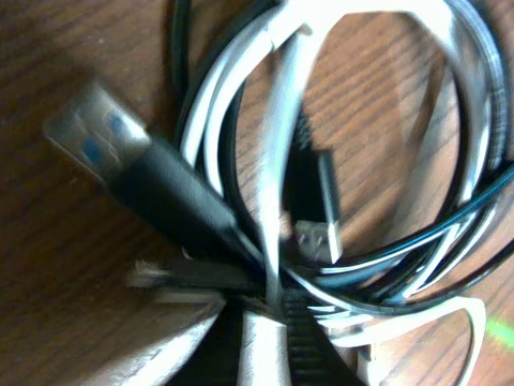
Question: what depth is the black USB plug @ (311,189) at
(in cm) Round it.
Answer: It's roughly 9 cm from the lens.

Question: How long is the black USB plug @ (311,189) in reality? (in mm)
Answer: Around 41 mm long.

